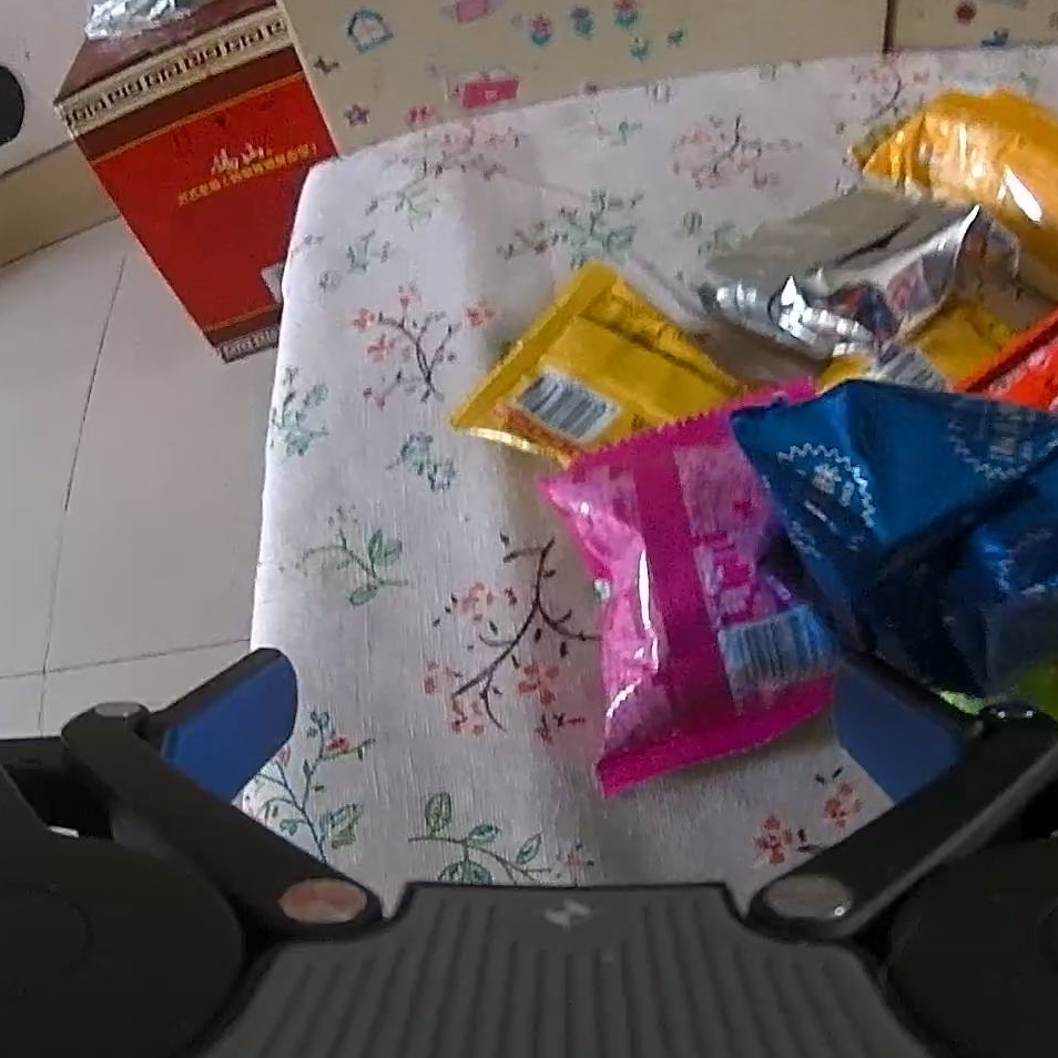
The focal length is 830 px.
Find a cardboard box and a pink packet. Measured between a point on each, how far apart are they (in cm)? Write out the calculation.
Cardboard box: at (196, 121), depth ≈ 50.0 cm
Pink packet: at (714, 657), depth ≈ 17.2 cm
Offset across the image ≈ 40.1 cm
Depth offset = 50.0 - 17.2 = 32.8 cm
Straight-line distance = √(offset across the image² + depth offset²) = √(40.1² + 32.8²) = 51.8 cm
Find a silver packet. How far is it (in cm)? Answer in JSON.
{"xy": [850, 276], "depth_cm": 20.7}
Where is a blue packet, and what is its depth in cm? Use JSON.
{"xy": [966, 537], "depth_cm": 11.5}
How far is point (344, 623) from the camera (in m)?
0.220
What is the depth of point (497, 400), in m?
0.235
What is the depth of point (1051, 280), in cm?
23.1
